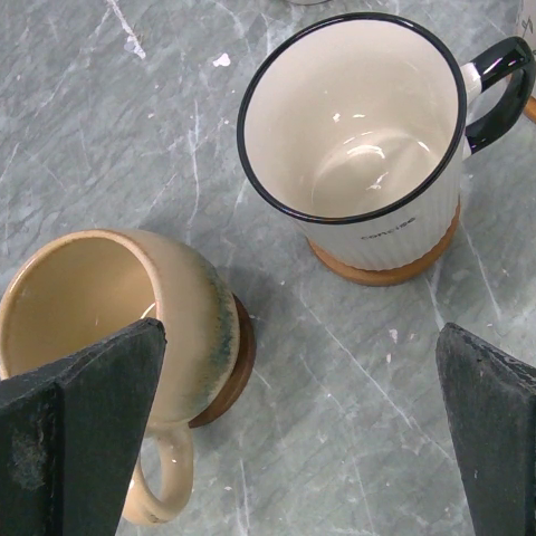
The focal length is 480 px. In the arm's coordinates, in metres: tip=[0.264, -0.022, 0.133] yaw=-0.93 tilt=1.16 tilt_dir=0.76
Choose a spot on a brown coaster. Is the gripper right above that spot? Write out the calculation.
Brown coaster: at (375, 278)
Spot straight below the gripper: (367, 358)
Gap right in the picture ≈ 0.007 m
Gap up in the picture ≈ 0.042 m
Picture right, in the arm's axes = (cos(yaw), sin(yaw)) = (cos(-0.93), sin(-0.93)) = (0.598, -0.802)
Picture up, in the arm's axes = (-sin(yaw), cos(yaw)) = (0.802, 0.598)
Move = gap right × picture right + gap up × picture up = 0.007 × (0.598, -0.802) + 0.042 × (0.802, 0.598) = (0.038, 0.020) m
Target = tip + move = (0.264, -0.022) + (0.038, 0.020) = (0.302, -0.002) m
Length of the move = √(0.038² + 0.020²) = 0.043 m
Lined up (within 0.02 m)? 0.043 ≥ 0.02, so no
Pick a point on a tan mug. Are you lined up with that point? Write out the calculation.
Tan mug: at (106, 278)
Spot straight below the gripper: (367, 358)
Gap right in the picture ≈ -0.126 m
Gap up in the picture ≈ 0.038 m
Picture right, in the arm's axes = (cos(yaw), sin(yaw)) = (cos(-0.93), sin(-0.93)) = (0.598, -0.802)
Picture up, in the arm's axes = (-sin(yaw), cos(yaw)) = (0.802, 0.598)
Move = gap right × picture right + gap up × picture up = -0.126 × (0.598, -0.802) + 0.038 × (0.802, 0.598) = (-0.045, 0.124) m
Target = tip + move = (0.264, -0.022) + (-0.045, 0.124) = (0.219, 0.102) m
Length of the move = √((-0.045)² + 0.124²) = 0.132 m
Lined up (within 0.02 m)? 0.132 ≥ 0.02, so no
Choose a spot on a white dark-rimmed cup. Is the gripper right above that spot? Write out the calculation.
White dark-rimmed cup: at (355, 136)
Spot straight below the gripper: (367, 358)
Gap right in the picture ≈ 0.005 m, after correcting for the viewing angle (in raw pixels, the point is left of the landing spot)
Gap up in the picture ≈ 0.106 m
Picture right, in the arm's axes = (cos(yaw), sin(yaw)) = (cos(-0.93), sin(-0.93)) = (0.598, -0.802)
Picture up, in the arm's axes = (-sin(yaw), cos(yaw)) = (0.802, 0.598)
Move = gap right × picture right + gap up × picture up = 0.005 × (0.598, -0.802) + 0.106 × (0.802, 0.598) = (0.088, 0.059) m
Target = tip + move = (0.264, -0.022) + (0.088, 0.059) = (0.352, 0.037) m
Length of the move = √(0.088² + 0.059²) = 0.106 m
Lined up (within 0.02 m)? 0.106 ≥ 0.02, so no
